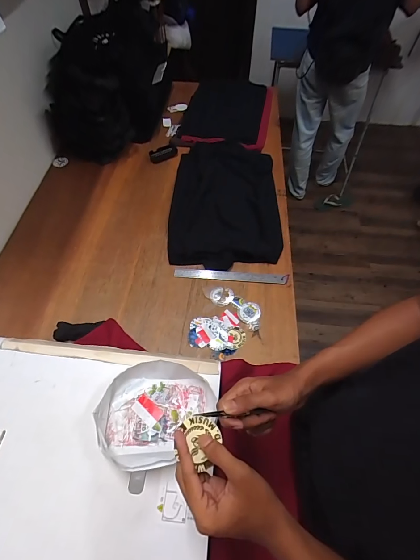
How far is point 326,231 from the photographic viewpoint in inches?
79.92

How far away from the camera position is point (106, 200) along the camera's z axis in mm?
1014

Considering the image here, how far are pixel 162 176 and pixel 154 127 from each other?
0.253 meters

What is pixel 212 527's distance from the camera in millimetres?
304

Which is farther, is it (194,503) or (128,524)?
(128,524)

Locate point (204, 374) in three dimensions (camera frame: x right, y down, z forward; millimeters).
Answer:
(-11, 179, 557)

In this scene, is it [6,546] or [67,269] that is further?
[67,269]

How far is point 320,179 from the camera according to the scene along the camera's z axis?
7.345 feet

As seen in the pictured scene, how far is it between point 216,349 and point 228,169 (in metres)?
0.681

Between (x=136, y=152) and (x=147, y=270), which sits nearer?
(x=147, y=270)

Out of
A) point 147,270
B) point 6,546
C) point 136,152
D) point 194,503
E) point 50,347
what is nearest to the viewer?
point 194,503

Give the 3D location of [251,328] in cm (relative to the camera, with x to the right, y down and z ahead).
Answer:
(11.1, 13.1, 78.9)

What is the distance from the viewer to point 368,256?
193.8 cm

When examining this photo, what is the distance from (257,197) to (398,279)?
1334 mm

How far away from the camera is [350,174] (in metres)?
2.226

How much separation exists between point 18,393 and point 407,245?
2.273 metres

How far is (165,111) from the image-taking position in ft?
4.343

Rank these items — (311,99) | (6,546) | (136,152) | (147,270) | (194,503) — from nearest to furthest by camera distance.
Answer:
(194,503)
(6,546)
(147,270)
(136,152)
(311,99)

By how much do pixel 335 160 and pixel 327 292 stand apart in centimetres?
94.9

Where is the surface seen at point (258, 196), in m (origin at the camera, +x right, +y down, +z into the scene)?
(0.172, -0.295, 1.038)

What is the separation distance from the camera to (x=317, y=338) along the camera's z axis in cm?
162.0

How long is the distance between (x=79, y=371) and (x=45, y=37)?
1.166 meters

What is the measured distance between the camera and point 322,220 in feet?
6.792
